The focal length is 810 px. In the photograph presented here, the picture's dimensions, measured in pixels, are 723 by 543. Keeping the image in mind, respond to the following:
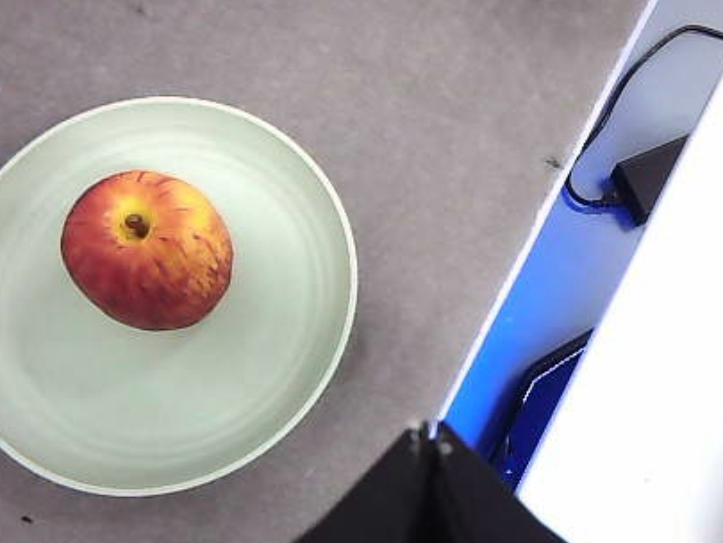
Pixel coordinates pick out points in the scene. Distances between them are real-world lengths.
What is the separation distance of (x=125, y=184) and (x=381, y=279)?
132 mm

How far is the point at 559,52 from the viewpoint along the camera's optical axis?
1.485ft

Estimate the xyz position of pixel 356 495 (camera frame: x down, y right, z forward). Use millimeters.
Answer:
(28, -1, 103)

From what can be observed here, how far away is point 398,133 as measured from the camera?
17.59 inches

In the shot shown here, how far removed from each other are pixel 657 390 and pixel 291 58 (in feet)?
0.880

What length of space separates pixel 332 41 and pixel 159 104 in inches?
4.12

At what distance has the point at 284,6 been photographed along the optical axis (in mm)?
472

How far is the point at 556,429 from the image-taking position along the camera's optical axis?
39.4cm

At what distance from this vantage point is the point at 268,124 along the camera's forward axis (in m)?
0.422

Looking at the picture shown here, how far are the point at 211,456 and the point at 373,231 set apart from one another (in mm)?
140

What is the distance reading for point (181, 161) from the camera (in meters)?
0.437

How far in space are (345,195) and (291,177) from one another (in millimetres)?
32

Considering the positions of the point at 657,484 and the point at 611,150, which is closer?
the point at 657,484

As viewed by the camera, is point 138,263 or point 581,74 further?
point 581,74

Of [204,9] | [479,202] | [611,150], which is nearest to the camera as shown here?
[479,202]

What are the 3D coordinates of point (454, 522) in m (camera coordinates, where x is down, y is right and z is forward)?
(0.030, 0.011, 0.096)

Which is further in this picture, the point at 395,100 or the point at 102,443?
the point at 395,100

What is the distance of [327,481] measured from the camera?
39.9 centimetres

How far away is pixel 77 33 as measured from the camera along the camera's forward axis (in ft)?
1.560

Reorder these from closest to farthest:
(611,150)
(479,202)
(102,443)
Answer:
(102,443)
(479,202)
(611,150)

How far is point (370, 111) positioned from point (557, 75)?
0.107m

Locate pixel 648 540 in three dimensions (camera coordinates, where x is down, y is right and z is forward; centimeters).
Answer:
(12.9, 13.7, 37.7)

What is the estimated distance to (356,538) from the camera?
92 mm
